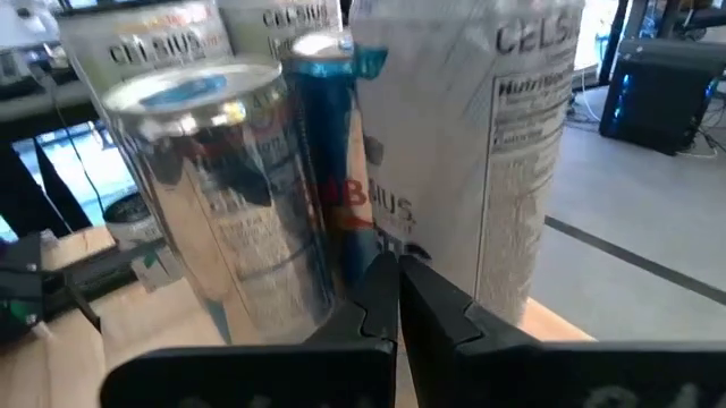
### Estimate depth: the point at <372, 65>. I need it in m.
0.084 m

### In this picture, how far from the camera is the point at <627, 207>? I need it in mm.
1790 mm

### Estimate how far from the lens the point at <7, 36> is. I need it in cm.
217.4 cm

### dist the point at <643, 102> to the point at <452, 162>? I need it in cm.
273.1 cm

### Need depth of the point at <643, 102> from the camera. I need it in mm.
2194 mm

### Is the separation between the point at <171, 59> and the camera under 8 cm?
No

